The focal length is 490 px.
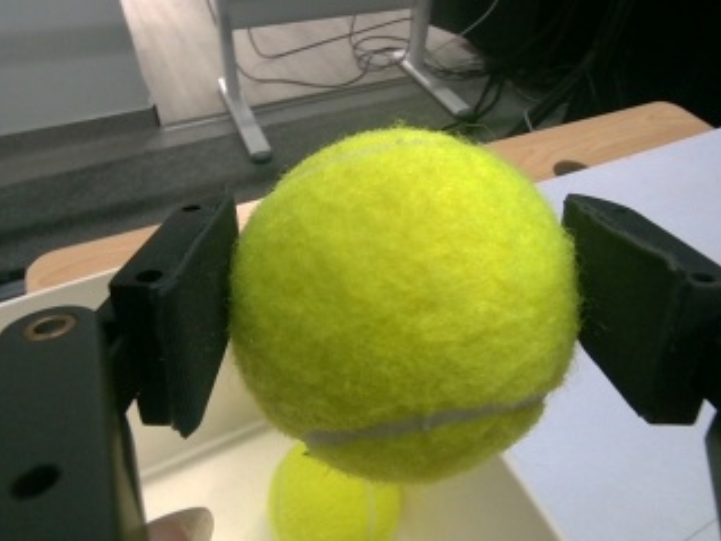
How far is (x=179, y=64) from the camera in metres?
2.02

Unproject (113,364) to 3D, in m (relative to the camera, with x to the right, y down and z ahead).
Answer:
(-0.036, 0.014, 0.072)

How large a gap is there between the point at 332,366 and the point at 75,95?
1828 mm

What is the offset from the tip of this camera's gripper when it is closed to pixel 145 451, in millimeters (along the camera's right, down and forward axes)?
(-132, 100, 164)

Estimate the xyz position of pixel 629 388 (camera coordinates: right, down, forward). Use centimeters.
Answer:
(4.7, 2.1, 8.5)

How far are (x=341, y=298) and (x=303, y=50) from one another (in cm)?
234.1

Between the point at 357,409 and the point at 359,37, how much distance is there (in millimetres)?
2497

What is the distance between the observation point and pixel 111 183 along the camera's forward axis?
1.49 metres

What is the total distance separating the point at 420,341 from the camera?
0.06 meters

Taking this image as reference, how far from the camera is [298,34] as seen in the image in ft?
7.51

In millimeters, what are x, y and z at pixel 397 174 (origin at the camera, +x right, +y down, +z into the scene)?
(5, -13, 64)

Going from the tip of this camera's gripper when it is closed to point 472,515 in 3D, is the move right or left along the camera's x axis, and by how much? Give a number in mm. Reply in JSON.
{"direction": "right", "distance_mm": 32}

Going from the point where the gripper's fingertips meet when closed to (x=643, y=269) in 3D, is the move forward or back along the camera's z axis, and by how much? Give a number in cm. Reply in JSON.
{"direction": "back", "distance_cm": 3.2}

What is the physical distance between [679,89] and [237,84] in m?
1.39

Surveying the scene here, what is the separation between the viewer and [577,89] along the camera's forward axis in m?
1.55

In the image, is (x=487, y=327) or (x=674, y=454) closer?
(x=487, y=327)

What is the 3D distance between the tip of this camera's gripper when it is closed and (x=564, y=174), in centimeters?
50.0

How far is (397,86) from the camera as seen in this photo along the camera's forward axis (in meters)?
2.01

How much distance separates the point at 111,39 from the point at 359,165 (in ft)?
5.74

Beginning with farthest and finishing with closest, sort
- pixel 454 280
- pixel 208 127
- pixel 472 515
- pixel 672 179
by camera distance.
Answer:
pixel 208 127, pixel 672 179, pixel 472 515, pixel 454 280

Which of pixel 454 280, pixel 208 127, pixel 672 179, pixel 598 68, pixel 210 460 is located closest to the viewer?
pixel 454 280

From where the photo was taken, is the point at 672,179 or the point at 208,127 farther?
the point at 208,127

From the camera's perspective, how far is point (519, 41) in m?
1.84

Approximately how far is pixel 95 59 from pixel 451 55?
57.42 inches

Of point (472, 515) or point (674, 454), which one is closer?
point (472, 515)

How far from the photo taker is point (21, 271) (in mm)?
1250

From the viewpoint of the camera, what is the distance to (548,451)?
306mm
